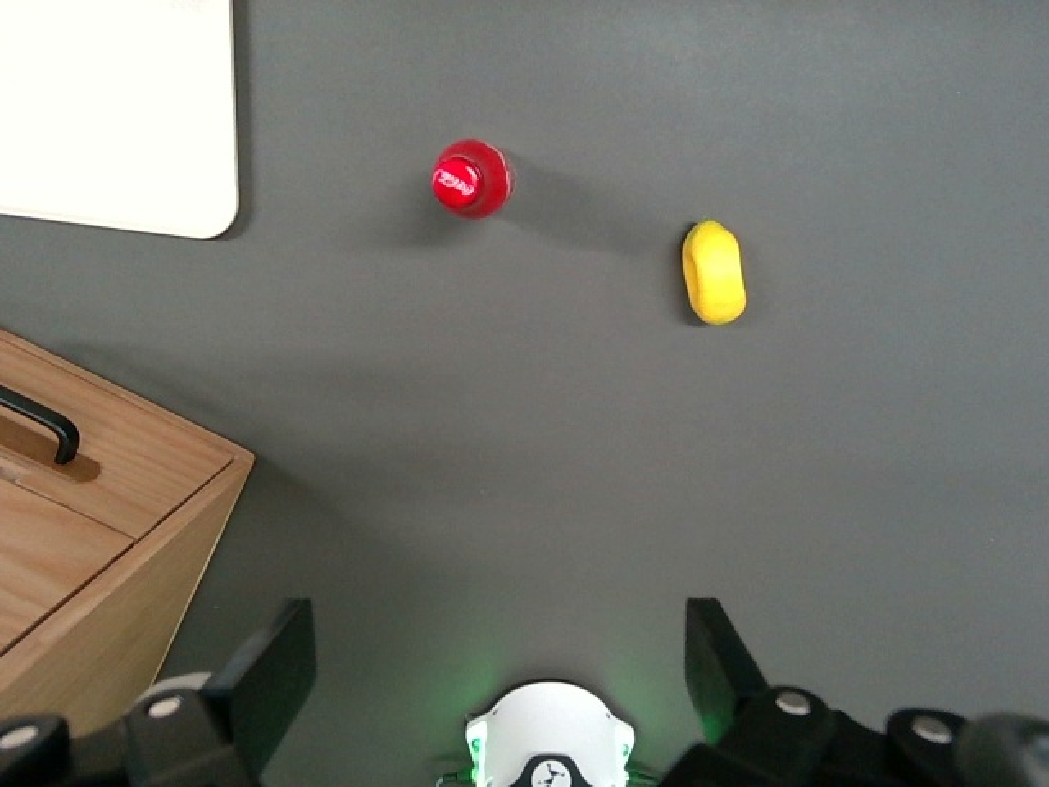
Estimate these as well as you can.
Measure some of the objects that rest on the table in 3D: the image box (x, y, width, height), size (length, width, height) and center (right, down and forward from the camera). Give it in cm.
red bottle: [431, 139, 84, 79], [4.2, 4.1, 18.1], [-2.8, -14.7, 43.1] cm

